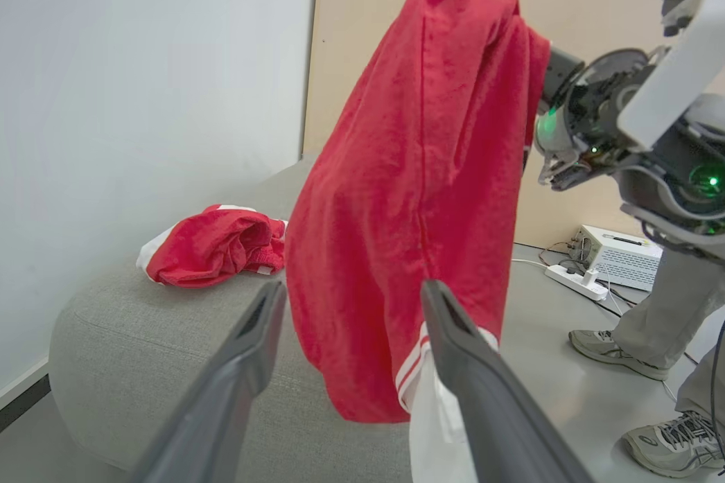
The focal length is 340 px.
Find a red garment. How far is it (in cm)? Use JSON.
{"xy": [407, 173], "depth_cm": 17.9}
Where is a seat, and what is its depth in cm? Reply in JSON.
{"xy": [130, 331], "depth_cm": 38.1}
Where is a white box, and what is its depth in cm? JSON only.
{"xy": [616, 255], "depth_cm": 132.2}
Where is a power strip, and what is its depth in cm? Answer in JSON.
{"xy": [577, 279], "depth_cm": 133.2}
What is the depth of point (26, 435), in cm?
55.6
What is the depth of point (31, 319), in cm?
57.4
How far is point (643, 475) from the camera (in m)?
0.665
